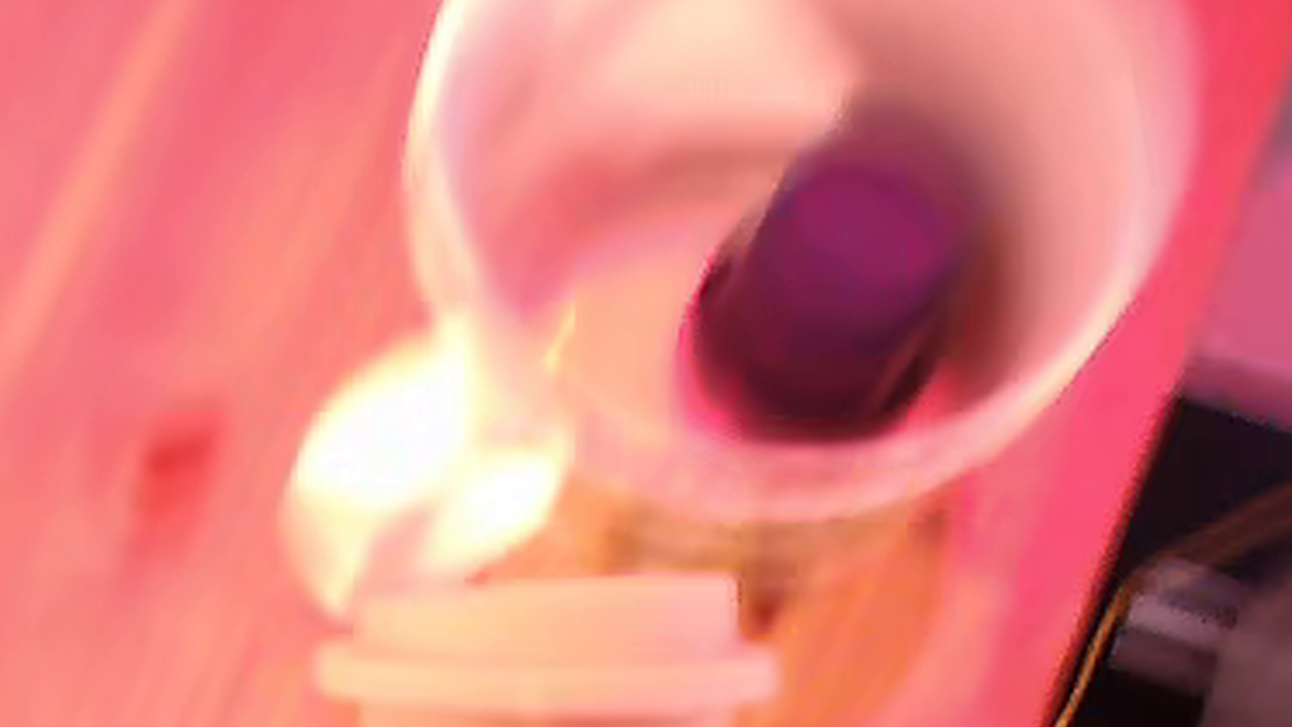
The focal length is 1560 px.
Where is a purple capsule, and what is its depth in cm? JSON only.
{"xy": [822, 309], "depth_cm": 20.5}
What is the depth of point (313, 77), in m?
0.266
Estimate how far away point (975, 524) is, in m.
0.243
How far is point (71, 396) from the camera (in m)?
0.260
